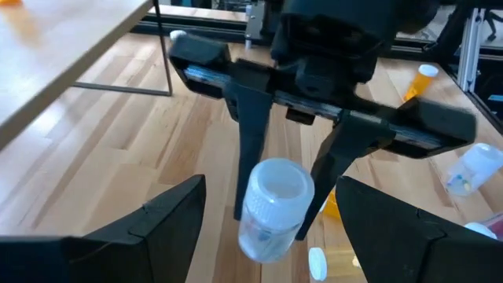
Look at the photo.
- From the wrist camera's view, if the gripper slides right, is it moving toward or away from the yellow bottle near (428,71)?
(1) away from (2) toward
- (2) toward
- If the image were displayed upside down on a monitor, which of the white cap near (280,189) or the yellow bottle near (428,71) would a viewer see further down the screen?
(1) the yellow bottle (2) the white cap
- (1) the yellow bottle
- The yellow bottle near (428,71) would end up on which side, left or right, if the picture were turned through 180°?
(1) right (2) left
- (2) left
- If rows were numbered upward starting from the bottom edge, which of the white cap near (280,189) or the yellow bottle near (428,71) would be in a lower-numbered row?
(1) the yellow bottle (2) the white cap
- (2) the white cap
